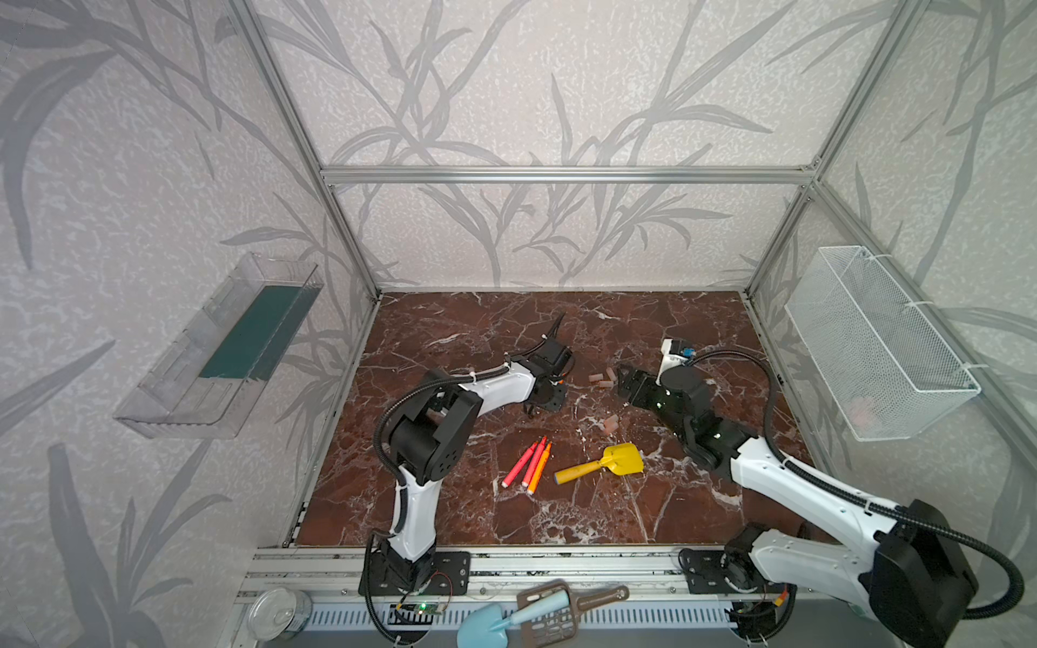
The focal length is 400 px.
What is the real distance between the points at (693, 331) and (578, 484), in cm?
56.2
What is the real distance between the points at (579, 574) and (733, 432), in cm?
42.0
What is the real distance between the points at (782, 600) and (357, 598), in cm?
76.8
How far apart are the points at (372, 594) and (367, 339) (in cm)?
63.0
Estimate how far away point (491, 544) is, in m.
0.792
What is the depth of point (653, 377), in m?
0.730
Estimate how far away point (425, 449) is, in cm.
51.9
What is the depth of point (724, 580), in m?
0.742
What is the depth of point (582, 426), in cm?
95.0
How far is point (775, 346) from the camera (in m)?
1.164
